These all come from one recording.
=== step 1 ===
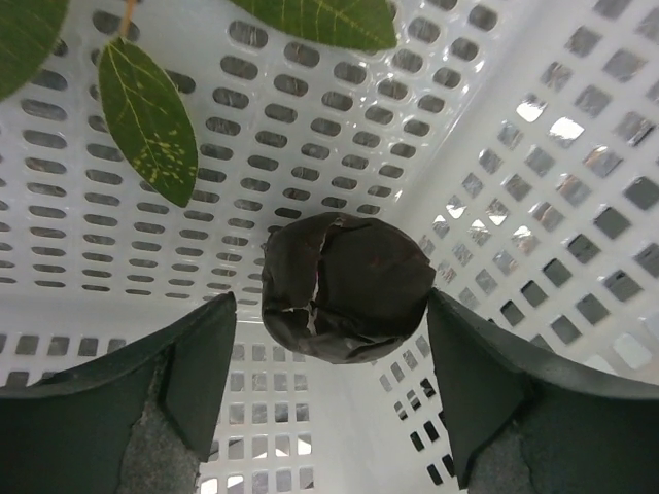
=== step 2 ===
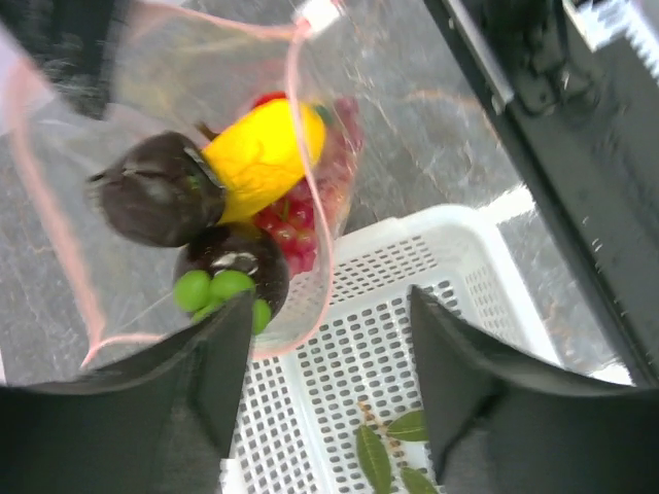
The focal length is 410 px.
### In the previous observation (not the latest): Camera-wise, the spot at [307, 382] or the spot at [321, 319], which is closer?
The spot at [321, 319]

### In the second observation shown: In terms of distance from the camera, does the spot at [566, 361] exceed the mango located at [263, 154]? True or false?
True

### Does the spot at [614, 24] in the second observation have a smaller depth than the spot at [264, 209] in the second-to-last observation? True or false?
False

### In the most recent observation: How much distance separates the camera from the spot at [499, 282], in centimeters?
~27.8 centimetres

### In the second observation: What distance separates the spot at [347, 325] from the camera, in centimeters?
~40.1 centimetres

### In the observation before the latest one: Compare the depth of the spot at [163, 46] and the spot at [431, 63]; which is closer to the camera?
The spot at [163, 46]

